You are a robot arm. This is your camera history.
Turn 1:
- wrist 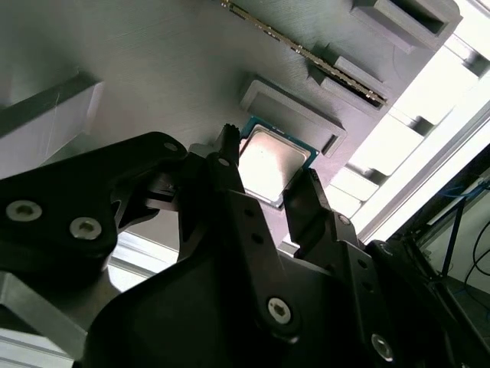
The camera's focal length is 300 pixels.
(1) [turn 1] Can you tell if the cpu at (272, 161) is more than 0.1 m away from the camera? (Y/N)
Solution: Y
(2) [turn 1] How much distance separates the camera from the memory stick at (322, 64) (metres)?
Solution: approximately 0.132 m
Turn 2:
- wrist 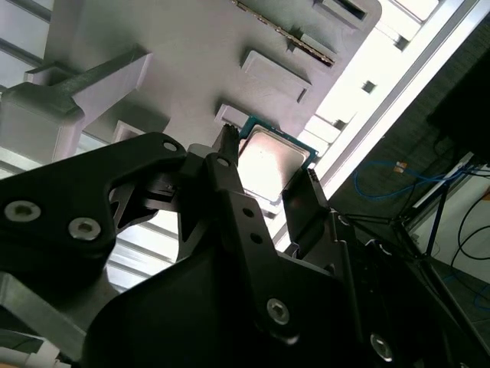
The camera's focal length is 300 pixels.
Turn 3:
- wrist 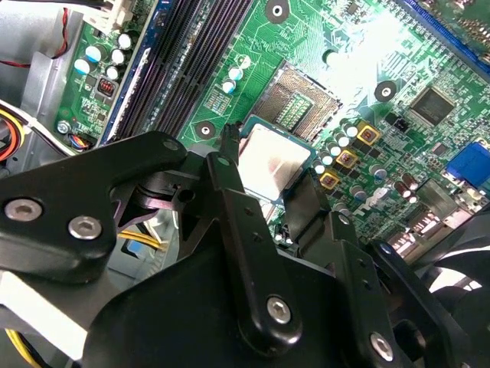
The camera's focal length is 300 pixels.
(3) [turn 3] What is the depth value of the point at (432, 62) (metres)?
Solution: approximately 0.162 m
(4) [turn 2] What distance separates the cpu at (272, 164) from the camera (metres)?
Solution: approximately 0.150 m
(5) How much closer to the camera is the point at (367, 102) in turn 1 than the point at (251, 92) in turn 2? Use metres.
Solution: 0.116 m
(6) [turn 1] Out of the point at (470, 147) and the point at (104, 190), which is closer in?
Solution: the point at (104, 190)
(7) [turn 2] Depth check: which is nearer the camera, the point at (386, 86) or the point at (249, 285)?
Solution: the point at (249, 285)
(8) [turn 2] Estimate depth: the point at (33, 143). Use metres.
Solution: approximately 0.129 m
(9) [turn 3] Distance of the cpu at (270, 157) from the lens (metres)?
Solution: approximately 0.145 m
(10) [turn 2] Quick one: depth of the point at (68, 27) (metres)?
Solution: approximately 0.231 m
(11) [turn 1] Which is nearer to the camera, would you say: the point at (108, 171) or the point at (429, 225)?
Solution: the point at (108, 171)
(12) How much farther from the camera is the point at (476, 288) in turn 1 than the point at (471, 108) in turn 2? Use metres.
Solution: 0.323 m
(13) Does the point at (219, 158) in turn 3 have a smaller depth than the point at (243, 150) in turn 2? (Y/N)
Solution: Y
